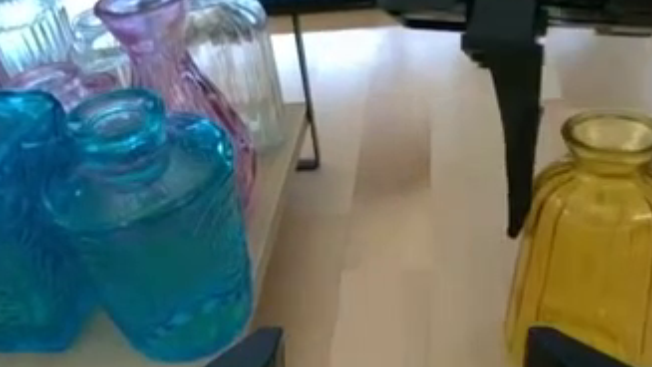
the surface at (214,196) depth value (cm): 21.9
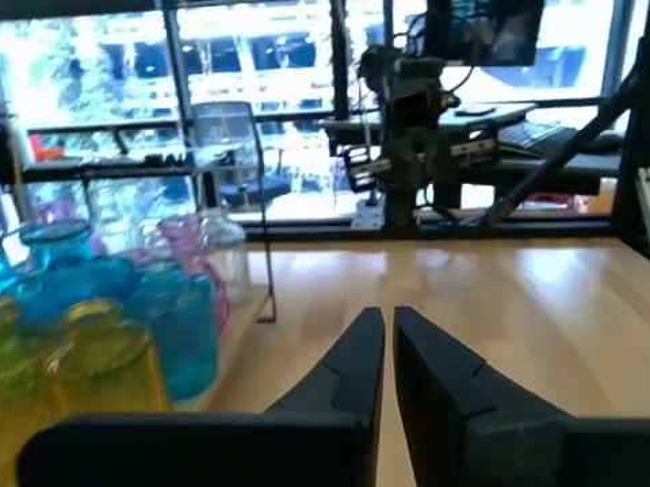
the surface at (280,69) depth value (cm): 318.8
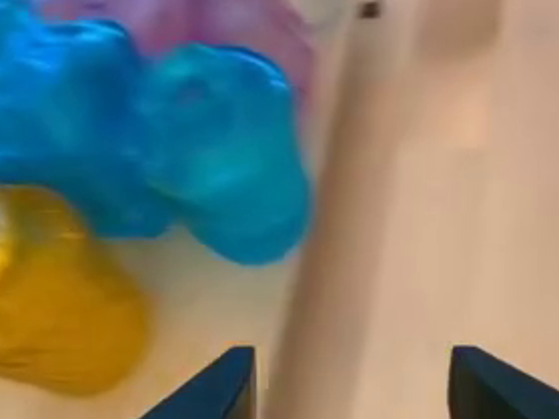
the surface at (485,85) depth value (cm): 36.4
